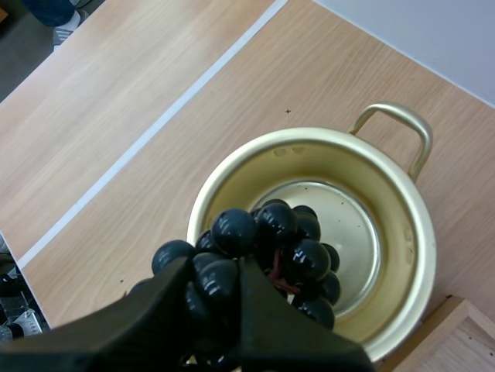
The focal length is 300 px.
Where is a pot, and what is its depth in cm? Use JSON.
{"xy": [368, 204], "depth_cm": 25.3}
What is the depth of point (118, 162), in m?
0.34
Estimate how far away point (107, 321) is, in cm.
6.5
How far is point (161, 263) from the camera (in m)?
0.13
